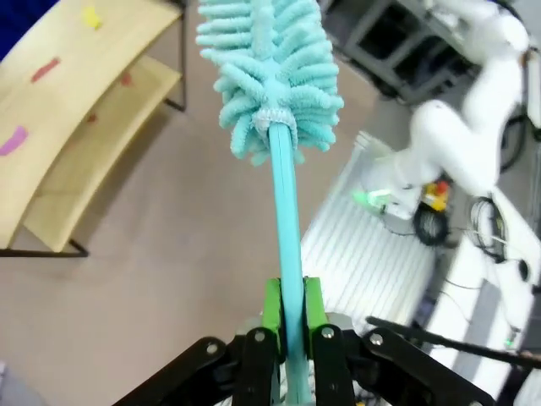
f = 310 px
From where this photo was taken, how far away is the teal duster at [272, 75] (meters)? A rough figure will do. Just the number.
0.14
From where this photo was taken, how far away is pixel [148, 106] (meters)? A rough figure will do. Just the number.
0.50
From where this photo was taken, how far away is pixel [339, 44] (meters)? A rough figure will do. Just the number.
2.01
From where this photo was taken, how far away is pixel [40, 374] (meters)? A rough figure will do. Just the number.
0.50
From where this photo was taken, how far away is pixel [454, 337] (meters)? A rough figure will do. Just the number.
0.83
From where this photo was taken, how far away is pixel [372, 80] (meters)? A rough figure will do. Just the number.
2.05
